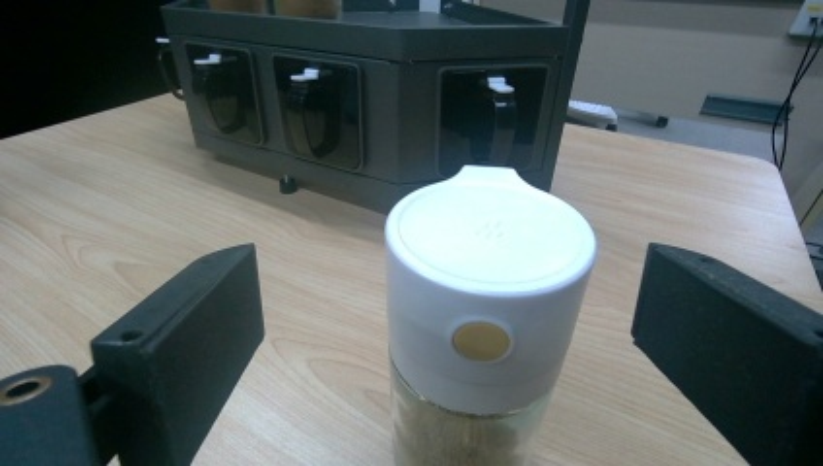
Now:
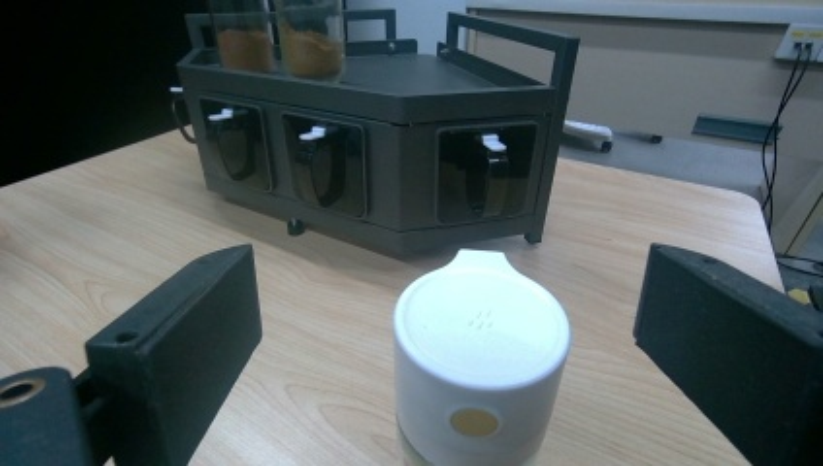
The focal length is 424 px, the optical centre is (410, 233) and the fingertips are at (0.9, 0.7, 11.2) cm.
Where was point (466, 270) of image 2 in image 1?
[472, 183]
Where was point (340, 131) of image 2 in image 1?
[335, 74]
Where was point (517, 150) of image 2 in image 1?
[525, 96]
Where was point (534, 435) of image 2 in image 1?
[550, 367]
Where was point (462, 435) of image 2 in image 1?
[466, 360]
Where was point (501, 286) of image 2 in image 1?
[513, 198]
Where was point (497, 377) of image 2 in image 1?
[510, 284]
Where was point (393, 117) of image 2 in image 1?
[391, 54]
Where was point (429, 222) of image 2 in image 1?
[430, 174]
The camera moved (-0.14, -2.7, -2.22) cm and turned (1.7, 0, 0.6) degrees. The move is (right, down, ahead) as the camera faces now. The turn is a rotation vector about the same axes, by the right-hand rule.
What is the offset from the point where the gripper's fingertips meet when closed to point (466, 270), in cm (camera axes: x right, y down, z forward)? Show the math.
Same point in image 1: (472, 183)
Lens distortion: small
With the camera's turn undone = (472, 183) rotated by (-1.7, 0, -0.6) degrees = (471, 195)
Parallax in y = 195 - 270 = -75 px
Pixels from centre = 195 - 233 = -38 px
Depth = (focal length × move down - pixels from centre × move ahead) / parallax = (424 × (-2.7) - (-38) × (-2.22)) / (-75) = (-1144.8 - 84.36) / (-75) = -1229.16 / (-75) = 16.4 cm
Right of the camera = (x - centre x) × depth / focal length = (466 - 410) × 16.4 / 424 = 2.2 cm
Down from the camera = (y - centre y) × depth / focal length = (270 - 233) × 16.4 / 424 = 1.4 cm
Offset = (right, down, depth) - fingertips = (2.2, 1.4, 16.4) - (0.9, 0.7, 11.2) = (1.3, 0.7, 5.2) cm
Is that point where the fingertips would close? no
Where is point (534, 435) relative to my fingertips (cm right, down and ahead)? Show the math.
Same point in image 1: (550, 367)
Lens distortion: small
With the camera's turn undone = (550, 367) rotated by (-1.7, 0, -0.6) degrees = (553, 379)
Parallax in y = 379 - 435 = -56 px
Pixels from centre = 379 - 233 = 146 px
Depth = (focal length × move down - pixels from centre × move ahead) / parallax = (424 × (-2.7) - 146 × (-2.22)) / (-56) = (-1144.8 - (-324.12)) / (-56) = -820.68 / (-56) = 14.7 cm
Right of the camera = (x - centre x) × depth / focal length = (534 - 410) × 14.7 / 424 = 4.3 cm
Down from the camera = (y - centre y) × depth / focal length = (435 - 233) × 14.7 / 424 = 7.0 cm
Offset = (right, down, depth) - fingertips = (4.3, 7.0, 14.7) - (0.9, 0.7, 11.2) = (3.4, 6.3, 3.5) cm
Is that point where the fingertips would close? no
